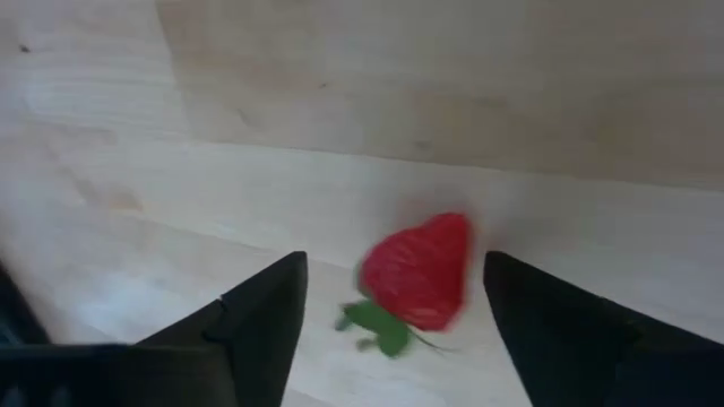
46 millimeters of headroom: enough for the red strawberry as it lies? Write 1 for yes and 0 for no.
1
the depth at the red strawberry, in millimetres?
About 96 millimeters.
